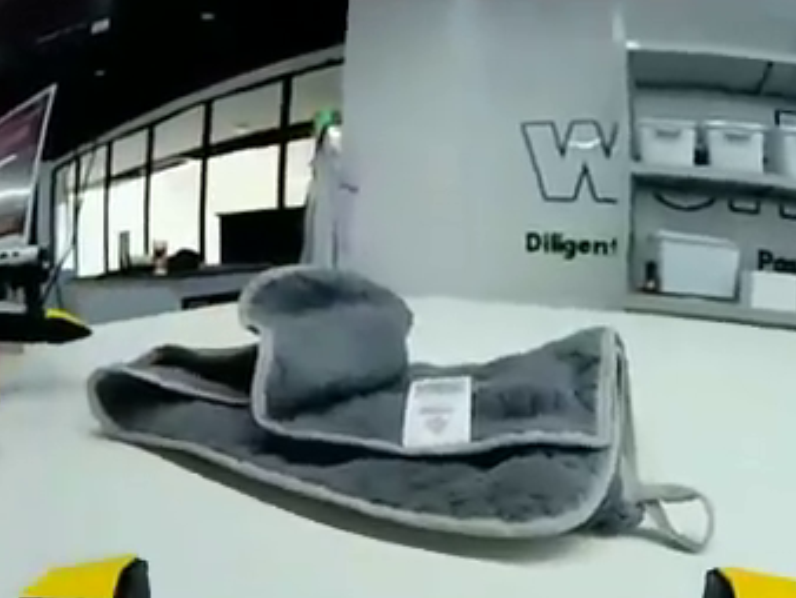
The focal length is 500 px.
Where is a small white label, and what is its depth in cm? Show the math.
Location: (436, 417)
Opposite edges: (406, 412), (469, 412)
Size in the image = 469 - 406 = 63 px
True size ≈ 3.0 cm
Distance from the camera = focal length × true size / size in the image = 500 × 3.0 / 63 = 23.8 cm
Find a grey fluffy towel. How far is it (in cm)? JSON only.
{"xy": [304, 410], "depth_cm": 25.4}
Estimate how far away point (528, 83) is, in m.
2.49
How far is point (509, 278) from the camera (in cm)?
274.3
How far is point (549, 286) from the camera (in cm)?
266.2
